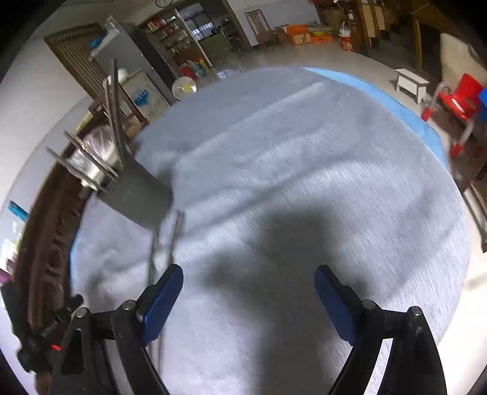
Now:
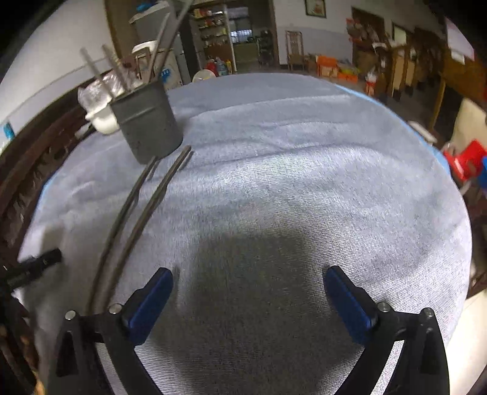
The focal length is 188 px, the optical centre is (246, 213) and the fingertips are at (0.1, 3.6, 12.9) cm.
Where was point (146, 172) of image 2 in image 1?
[152, 240]
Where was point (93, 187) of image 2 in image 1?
[115, 255]
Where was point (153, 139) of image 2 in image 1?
[146, 209]
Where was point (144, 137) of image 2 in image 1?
[138, 212]
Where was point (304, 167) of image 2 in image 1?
[280, 212]
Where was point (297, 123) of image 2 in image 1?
[271, 148]
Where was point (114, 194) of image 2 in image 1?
[134, 264]
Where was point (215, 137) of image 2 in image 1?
[200, 188]
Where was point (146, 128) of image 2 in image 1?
[137, 203]
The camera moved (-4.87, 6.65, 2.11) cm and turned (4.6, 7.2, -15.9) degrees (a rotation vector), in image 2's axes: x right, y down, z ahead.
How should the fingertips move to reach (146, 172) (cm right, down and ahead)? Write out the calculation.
Same point in image 1: (152, 240)
Lens distortion: too large to triangulate
Depth ≈ 19.1 cm
Right of the camera ≈ -11.7 cm
Down from the camera ≈ -4.7 cm
Offset = (right, down, depth) − fingertips = (-11.7, -4.7, 19.1) − (0.1, 3.6, 12.9) = (-11.8, -8.3, 6.2) cm
Between the fingers? no
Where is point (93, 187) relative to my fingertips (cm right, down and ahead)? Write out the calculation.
Same point in image 1: (115, 255)
Lens distortion: too large to triangulate
Depth ≈ 21.4 cm
Right of the camera ≈ -23.5 cm
Down from the camera ≈ -4.0 cm
Offset = (right, down, depth) − fingertips = (-23.5, -4.0, 21.4) − (0.1, 3.6, 12.9) = (-23.6, -7.6, 8.5) cm
Between the fingers? no
